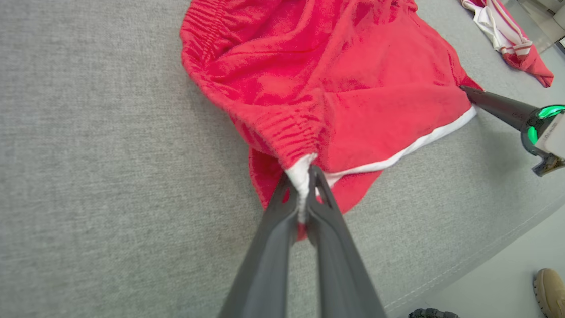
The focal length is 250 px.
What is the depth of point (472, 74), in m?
0.297
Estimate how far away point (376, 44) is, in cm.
19.8
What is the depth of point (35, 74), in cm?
10.7
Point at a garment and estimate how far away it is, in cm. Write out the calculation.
Pixel: (493, 19)
Edge pixels: (492, 45), (518, 25)
Apparent span = sqrt((518 - 492)^2 + (45 - 25)^2) = 33 px
True span: about 5.2 cm
Distance = focal length * true span / apparent span = 250 * 5.2 / 33 = 39.4 cm
